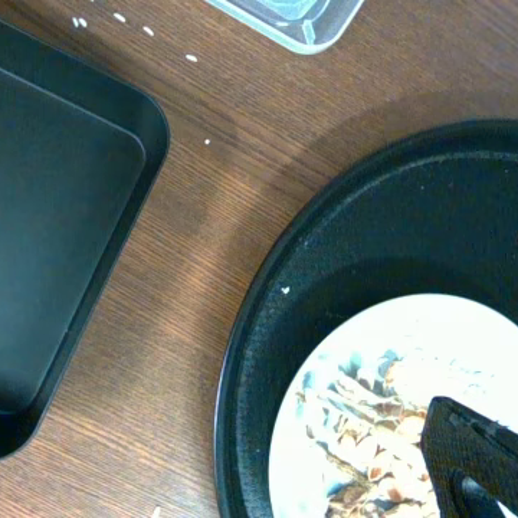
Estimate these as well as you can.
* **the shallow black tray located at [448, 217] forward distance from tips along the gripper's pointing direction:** 20.0 cm.
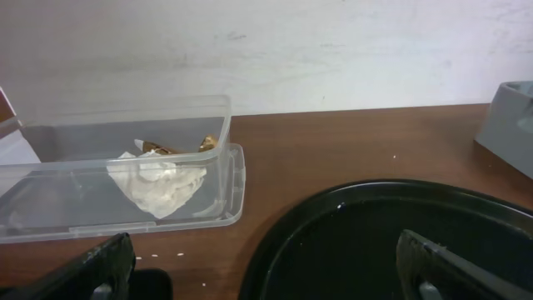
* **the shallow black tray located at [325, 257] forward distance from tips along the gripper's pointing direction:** 13.4 cm.
